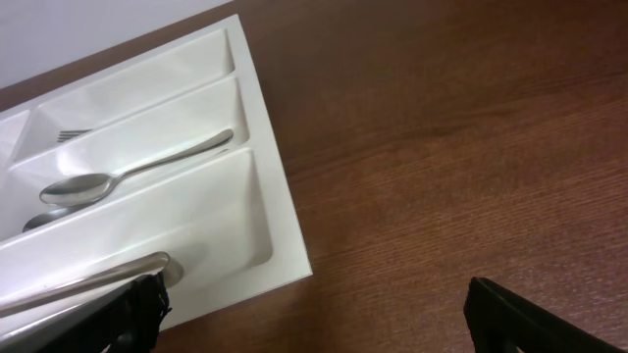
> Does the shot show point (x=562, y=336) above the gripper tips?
No
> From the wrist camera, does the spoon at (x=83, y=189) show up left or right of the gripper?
Left
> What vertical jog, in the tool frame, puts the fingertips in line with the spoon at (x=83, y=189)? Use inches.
Down 2.7 in
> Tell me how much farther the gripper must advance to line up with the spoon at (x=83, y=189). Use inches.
Approx. 7.9 in
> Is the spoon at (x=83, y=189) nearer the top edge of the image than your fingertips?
Yes
